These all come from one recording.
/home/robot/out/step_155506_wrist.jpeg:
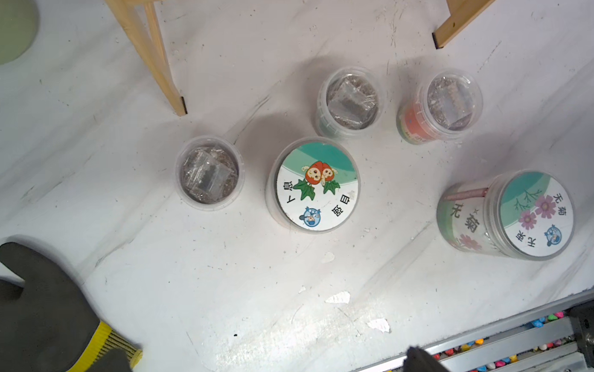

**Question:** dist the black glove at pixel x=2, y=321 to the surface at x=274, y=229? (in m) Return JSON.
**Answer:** {"result_m": 0.292}

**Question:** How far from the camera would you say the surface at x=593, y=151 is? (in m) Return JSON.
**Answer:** {"result_m": 0.425}

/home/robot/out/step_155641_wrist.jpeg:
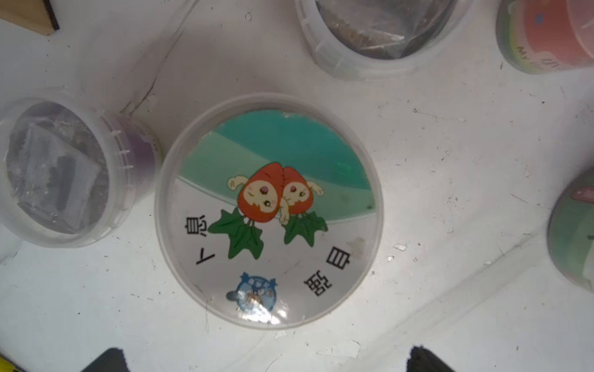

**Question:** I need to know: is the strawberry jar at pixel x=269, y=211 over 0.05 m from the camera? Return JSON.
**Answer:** {"result": true}

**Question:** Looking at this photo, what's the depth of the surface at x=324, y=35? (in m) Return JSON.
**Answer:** {"result_m": 0.113}

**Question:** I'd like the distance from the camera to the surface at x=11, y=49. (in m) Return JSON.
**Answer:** {"result_m": 0.169}

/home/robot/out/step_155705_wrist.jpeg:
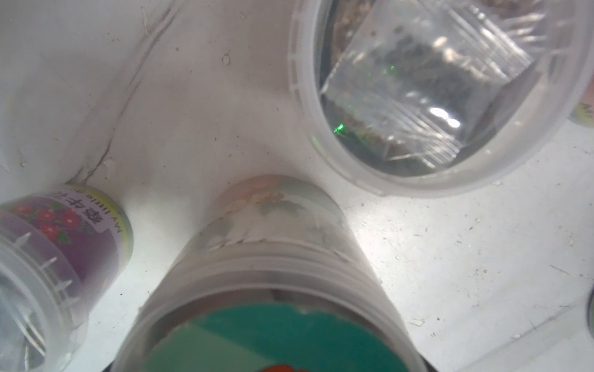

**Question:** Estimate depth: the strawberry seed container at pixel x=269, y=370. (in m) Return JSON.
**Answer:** {"result_m": 0.062}

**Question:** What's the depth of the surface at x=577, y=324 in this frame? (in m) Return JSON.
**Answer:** {"result_m": 0.172}

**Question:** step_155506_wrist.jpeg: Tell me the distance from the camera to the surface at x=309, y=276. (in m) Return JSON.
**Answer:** {"result_m": 0.339}

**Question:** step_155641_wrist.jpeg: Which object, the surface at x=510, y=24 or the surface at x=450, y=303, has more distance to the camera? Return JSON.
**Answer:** {"result": "surface at x=450, y=303"}

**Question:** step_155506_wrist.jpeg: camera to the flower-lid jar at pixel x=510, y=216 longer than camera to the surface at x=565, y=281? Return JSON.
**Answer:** {"result": false}

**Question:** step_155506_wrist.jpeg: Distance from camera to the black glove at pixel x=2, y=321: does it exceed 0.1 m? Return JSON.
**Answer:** {"result": true}

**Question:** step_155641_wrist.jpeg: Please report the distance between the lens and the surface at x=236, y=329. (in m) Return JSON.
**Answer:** {"result_m": 0.204}

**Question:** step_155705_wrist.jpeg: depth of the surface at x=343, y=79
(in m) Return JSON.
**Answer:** {"result_m": 0.075}

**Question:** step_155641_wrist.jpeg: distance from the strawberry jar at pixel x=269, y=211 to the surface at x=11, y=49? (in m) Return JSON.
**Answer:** {"result_m": 0.203}

